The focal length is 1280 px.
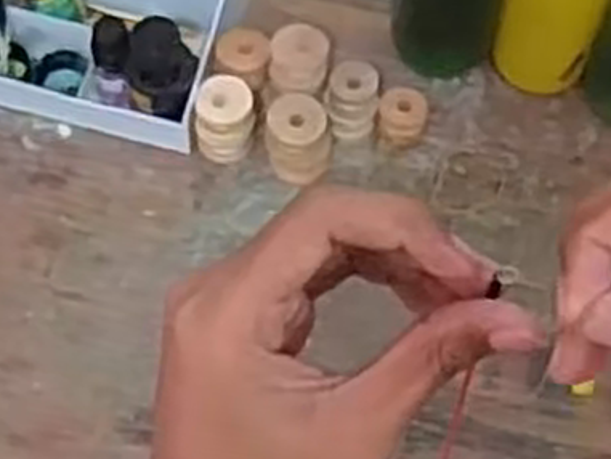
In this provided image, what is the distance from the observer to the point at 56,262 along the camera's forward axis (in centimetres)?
71.8

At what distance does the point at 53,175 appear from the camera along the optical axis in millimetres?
745

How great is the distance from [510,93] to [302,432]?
47.3 centimetres

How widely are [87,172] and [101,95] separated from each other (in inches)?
1.82

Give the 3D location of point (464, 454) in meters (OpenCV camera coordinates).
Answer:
(0.084, 0.118, 0.678)

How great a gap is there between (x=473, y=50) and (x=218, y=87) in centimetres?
15.8

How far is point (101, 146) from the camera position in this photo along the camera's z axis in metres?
0.756

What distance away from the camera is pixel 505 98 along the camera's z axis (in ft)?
2.541

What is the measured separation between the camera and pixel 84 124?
0.759m

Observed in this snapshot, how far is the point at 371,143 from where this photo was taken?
751mm

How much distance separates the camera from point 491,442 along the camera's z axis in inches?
27.16

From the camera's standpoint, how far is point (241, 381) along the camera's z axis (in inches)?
12.86

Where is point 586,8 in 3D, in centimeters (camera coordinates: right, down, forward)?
(15.7, -12.3, 70.5)

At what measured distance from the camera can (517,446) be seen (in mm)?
686

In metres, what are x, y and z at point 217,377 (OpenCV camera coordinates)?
(-0.022, 0.037, 0.326)

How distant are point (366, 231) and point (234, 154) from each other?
433 mm
